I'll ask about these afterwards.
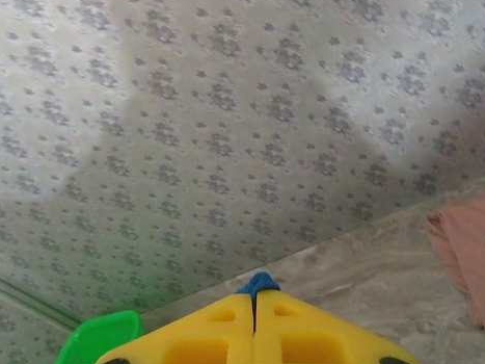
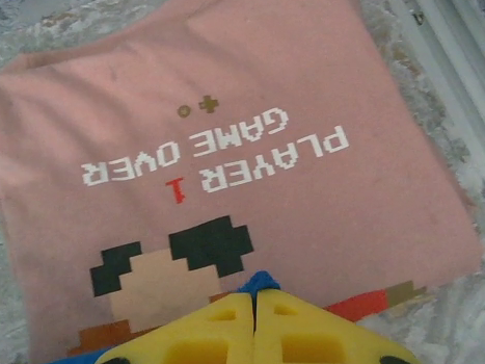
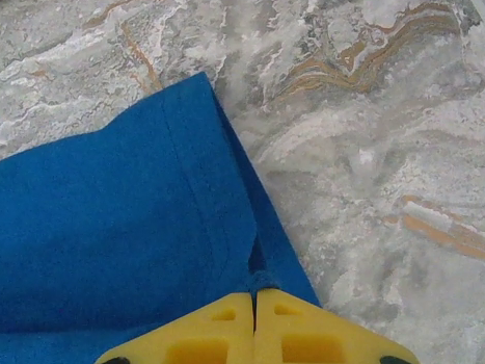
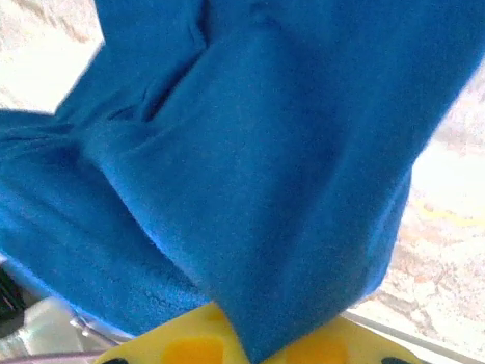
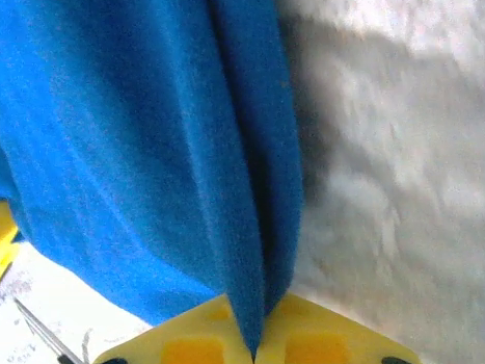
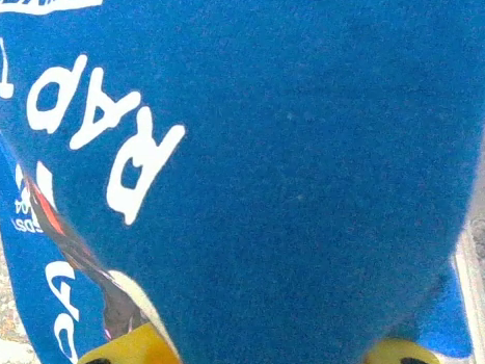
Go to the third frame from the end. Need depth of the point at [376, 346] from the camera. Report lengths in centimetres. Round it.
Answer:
~7 cm
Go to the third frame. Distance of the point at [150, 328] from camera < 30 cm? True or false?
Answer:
True
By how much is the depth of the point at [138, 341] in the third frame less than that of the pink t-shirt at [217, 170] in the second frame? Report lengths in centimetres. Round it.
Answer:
14 cm
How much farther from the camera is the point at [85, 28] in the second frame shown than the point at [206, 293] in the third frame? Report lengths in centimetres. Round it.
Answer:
11 cm
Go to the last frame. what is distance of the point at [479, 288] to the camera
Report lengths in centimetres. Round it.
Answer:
~40 cm
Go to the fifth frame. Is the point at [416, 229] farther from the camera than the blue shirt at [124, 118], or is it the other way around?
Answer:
The blue shirt at [124, 118]
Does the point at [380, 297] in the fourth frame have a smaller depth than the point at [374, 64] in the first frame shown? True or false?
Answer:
True
